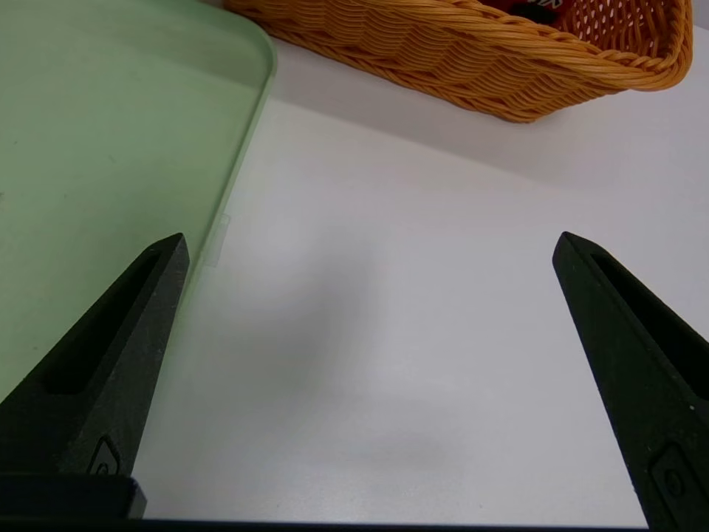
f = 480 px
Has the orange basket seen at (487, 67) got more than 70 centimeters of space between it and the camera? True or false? False.
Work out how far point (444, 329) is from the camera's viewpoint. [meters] 0.264 meters.
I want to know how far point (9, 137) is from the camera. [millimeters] Roughly 241 millimeters from the viewpoint.
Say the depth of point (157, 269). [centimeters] Around 10.0 centimeters.
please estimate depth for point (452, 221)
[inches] The depth is 11.5 inches.
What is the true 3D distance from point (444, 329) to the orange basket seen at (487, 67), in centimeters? About 15.0 centimeters apart.
